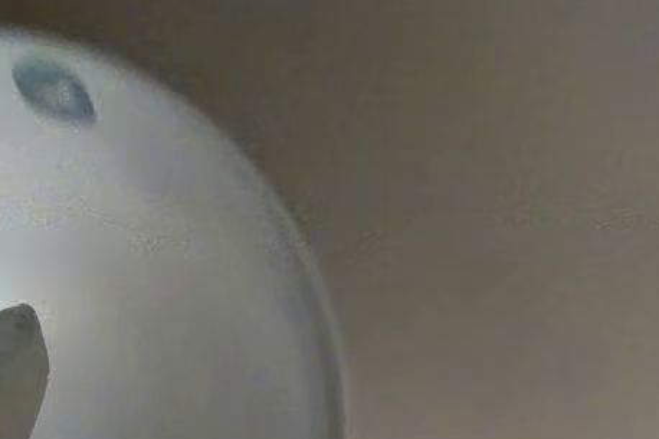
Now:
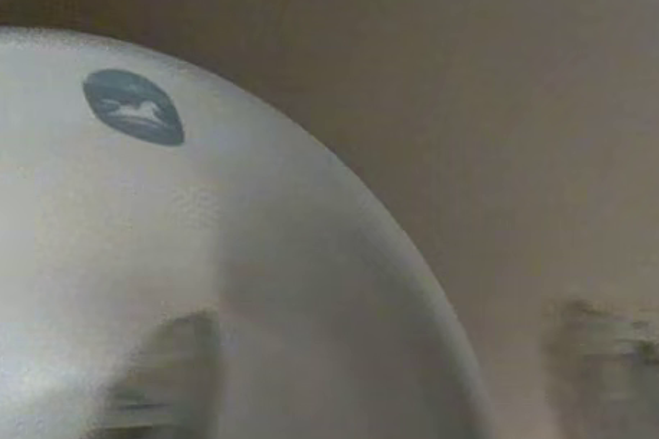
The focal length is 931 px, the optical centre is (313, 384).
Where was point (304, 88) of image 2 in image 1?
[222, 96]
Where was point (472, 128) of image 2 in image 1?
[366, 127]
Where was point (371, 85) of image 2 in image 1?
[280, 93]
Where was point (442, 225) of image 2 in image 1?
[341, 208]
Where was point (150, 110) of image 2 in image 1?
[72, 99]
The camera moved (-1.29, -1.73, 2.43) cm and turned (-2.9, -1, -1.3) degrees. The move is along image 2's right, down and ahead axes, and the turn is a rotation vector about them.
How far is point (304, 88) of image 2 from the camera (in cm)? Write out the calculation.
Match in image 1: (222, 96)
Lens distortion: small
Corrected for the turn = (222, 96) rotated by (2.9, 1, 1.3) degrees = (244, 42)
Shift in x = 244 - 304 = -60 px
Pixels from centre = 244 - 313 = -69 px
Depth = (focal length · move right - pixels from centre · move ahead) / shift = (931 · (-1.29) - (-69) · 2.43) / (-60) = (-1200.99 - (-167.67)) / (-60) = -1033.32 / (-60) = 17.2 cm
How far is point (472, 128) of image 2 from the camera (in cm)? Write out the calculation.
Match in image 1: (366, 127)
Lens distortion: small
Corrected for the turn = (366, 127) rotated by (2.9, 1, 1.3) degrees = (390, 77)
Shift in x = 390 - 472 = -82 px
Pixels from centre = 390 - 313 = 77 px
Depth = (focal length · move right - pixels from centre · move ahead) / shift = (931 · (-1.29) - 77 · 2.43) / (-82) = (-1200.99 - 187.11) / (-82) = -1388.1 / (-82) = 16.9 cm
